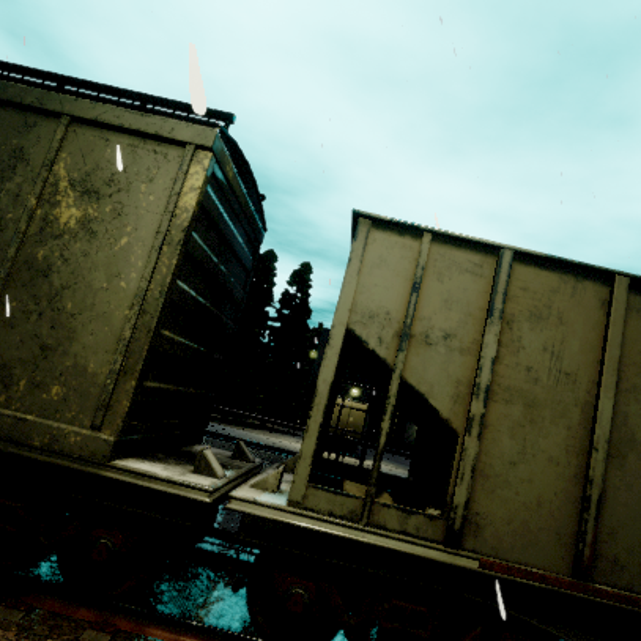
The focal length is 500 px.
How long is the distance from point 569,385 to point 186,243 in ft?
13.1

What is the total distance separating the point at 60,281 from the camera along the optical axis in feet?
16.6

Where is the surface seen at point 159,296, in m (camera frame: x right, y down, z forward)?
(-1.52, -0.23, 4.96)

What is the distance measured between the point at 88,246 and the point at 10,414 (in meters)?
1.70

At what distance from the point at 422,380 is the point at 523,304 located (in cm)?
125

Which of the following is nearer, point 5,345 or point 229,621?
point 5,345

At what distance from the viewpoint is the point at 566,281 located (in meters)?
4.82

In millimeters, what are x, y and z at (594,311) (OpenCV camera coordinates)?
(2695, -94, 4753)

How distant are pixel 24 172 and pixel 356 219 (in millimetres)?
3389

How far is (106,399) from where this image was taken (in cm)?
478

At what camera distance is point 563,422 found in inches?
180

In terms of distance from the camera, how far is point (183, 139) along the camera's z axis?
5200 millimetres

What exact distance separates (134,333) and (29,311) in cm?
104

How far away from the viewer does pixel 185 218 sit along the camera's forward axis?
5.09 m

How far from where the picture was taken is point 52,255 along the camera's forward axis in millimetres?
5110

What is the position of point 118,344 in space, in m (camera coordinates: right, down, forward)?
(-1.86, 0.21, 4.86)

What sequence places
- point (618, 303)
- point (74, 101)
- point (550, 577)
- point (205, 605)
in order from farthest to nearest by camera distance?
point (205, 605) → point (74, 101) → point (618, 303) → point (550, 577)

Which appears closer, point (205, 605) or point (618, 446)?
point (618, 446)

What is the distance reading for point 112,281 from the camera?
16.5 ft

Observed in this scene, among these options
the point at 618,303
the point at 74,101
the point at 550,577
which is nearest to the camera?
the point at 550,577

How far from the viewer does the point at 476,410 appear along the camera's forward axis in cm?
458

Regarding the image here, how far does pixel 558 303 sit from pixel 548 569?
7.96ft
